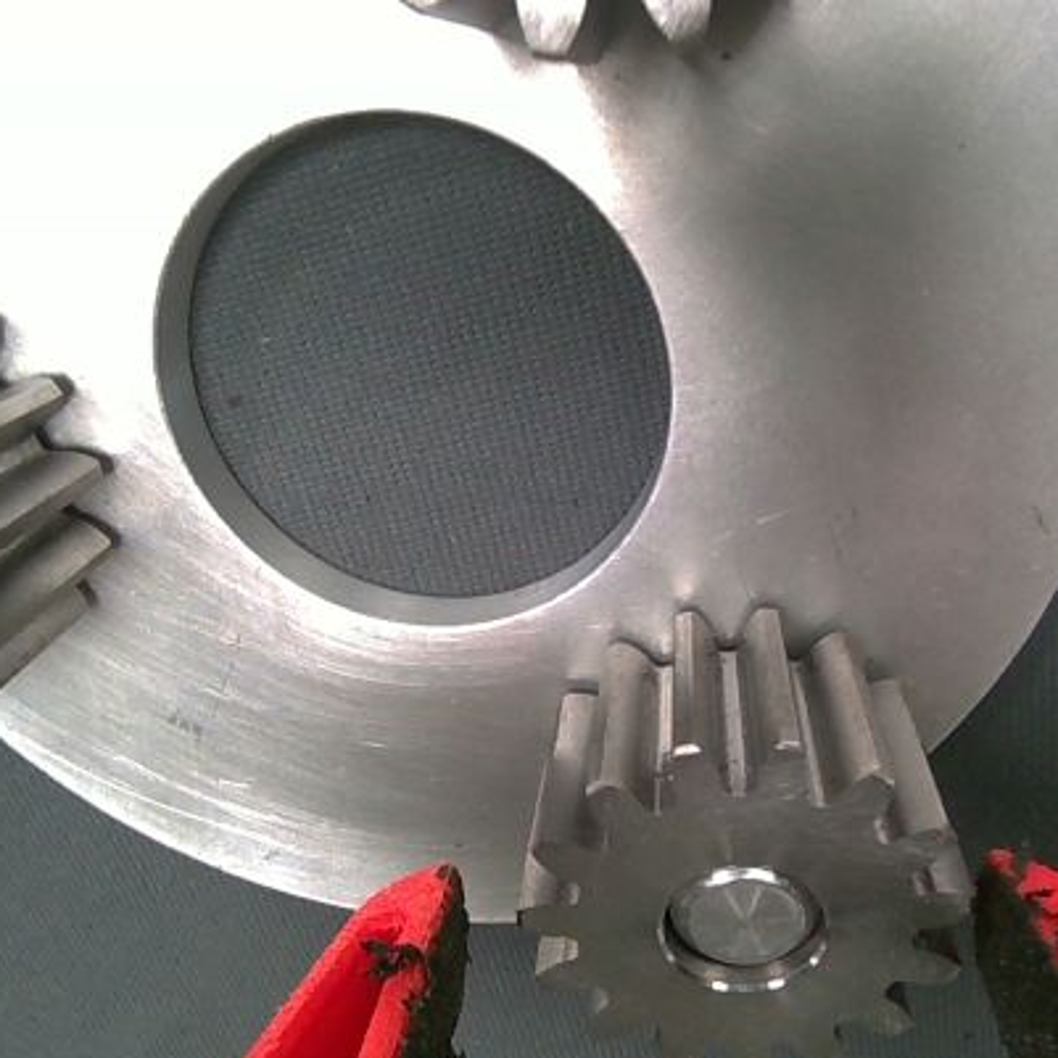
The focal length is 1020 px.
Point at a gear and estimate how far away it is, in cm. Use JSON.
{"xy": [745, 871], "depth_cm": 8.8}
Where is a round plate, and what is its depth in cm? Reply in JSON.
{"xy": [874, 204], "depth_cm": 8.9}
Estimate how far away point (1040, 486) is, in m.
0.101
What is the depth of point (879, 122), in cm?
8.6
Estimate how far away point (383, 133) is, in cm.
9.3
